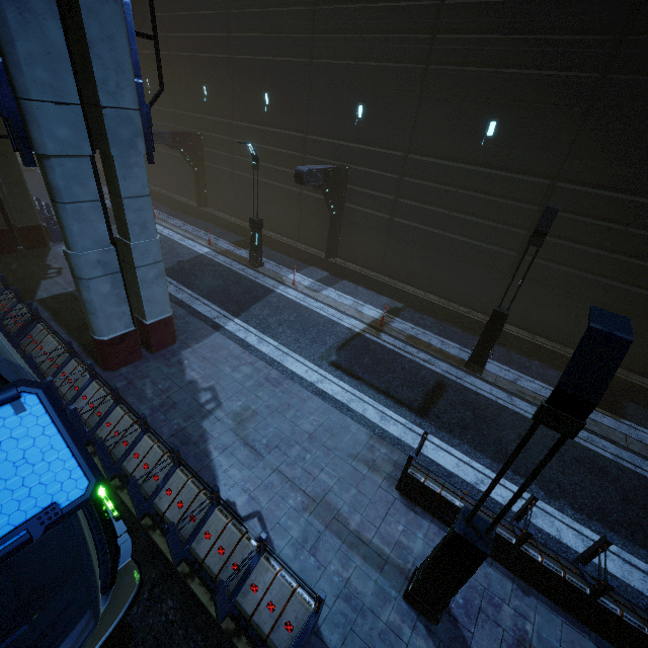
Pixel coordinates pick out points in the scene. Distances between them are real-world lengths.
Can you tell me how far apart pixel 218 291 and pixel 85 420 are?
24.9ft

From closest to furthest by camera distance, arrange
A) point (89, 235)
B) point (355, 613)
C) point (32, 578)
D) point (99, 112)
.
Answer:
point (32, 578) → point (355, 613) → point (99, 112) → point (89, 235)

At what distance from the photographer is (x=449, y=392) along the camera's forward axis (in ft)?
34.4

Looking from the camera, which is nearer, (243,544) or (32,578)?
(32,578)

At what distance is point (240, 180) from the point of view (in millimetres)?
21484

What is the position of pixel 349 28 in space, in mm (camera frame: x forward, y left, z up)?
(14109, -1124, 12853)

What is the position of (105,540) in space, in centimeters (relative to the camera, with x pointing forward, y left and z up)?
(404, 272, -270)

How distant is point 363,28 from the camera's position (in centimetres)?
1378

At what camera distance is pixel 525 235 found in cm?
1308

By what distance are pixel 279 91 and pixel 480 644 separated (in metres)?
22.2

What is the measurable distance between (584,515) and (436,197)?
486 inches

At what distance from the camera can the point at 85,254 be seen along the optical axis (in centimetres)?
758

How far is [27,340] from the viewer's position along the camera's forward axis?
9.51m

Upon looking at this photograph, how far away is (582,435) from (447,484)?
17.6ft

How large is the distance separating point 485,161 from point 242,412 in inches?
522

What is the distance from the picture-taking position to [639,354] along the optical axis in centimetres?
1247

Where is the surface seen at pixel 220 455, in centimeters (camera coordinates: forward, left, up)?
(768, 246, -311)

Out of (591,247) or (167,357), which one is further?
(591,247)

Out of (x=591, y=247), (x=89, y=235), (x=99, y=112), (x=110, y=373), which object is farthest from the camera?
(x=591, y=247)

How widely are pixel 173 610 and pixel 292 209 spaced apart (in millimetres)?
18797

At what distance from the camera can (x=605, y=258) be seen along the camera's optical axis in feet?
38.8

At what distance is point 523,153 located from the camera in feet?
40.3

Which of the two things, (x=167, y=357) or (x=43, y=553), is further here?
(x=167, y=357)
